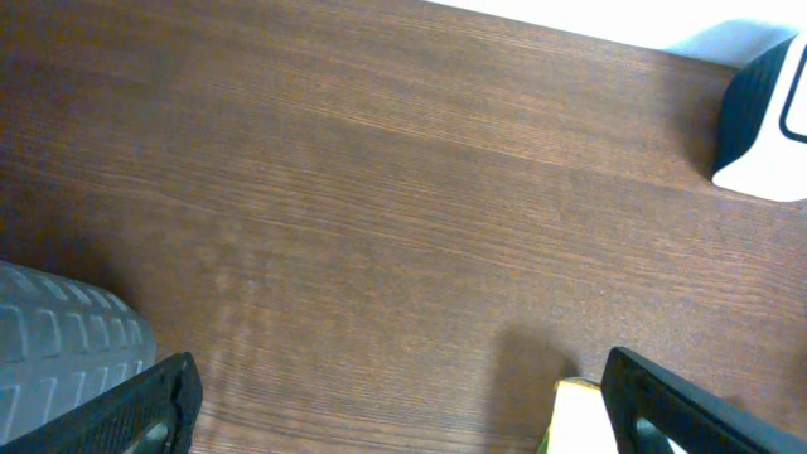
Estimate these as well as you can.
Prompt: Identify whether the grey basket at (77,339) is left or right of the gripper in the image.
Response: Left!

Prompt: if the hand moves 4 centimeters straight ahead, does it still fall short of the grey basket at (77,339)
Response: Yes.

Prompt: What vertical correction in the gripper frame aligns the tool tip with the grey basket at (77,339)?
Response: 8.2 centimeters down.

